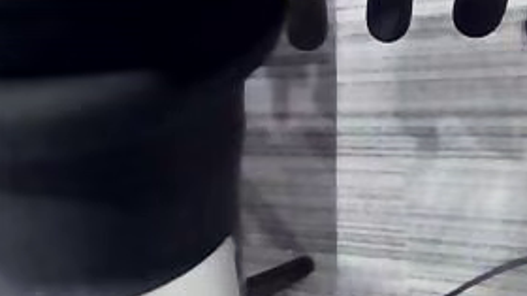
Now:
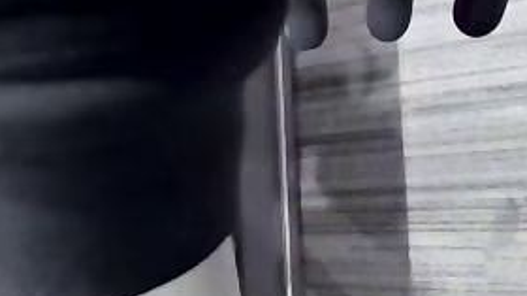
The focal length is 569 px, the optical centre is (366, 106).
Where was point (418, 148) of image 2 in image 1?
[351, 74]
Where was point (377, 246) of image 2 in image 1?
[306, 168]
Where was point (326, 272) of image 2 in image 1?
[258, 192]
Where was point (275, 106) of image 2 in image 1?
hidden
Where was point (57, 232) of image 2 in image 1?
on the gripper
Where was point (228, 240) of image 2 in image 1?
on the gripper
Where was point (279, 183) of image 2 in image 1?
hidden
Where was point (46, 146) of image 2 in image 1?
on the gripper
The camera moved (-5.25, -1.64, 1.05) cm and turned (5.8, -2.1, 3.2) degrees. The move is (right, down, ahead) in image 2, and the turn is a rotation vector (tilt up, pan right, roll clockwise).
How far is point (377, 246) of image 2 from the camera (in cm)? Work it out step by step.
Same point in image 1: (306, 168)
Lens distortion: small
With the camera's turn undone = (306, 168) rotated by (-5.8, 2.1, -3.2) degrees = (331, 230)
Parallax in x = 331 - 377 = -46 px
Pixels from centre = 331 - 366 = -35 px
Depth = (focal length * move right - pixels from centre * move ahead) / parallax = (569 * (-5.25) - (-35) * 1.05) / (-46) = (-2987.25 - (-36.75)) / (-46) = -2950.5 / (-46) = 64.1 cm
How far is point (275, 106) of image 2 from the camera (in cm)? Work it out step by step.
Same point in image 1: hidden, so can't triangulate
Depth by eye: about 45.2 cm
